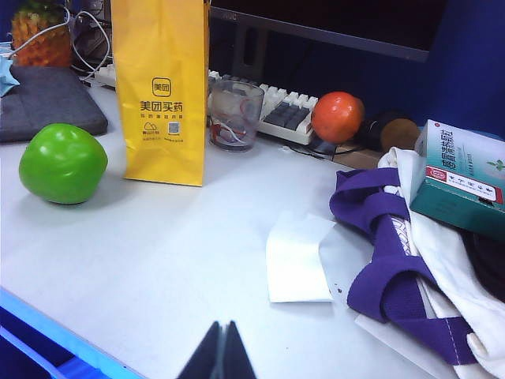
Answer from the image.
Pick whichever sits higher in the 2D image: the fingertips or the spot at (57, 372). The fingertips.
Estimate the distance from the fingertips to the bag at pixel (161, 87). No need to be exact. 33 centimetres.
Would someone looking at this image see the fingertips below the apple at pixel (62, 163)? Yes.
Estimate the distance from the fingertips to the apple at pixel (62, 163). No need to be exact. 31 centimetres.
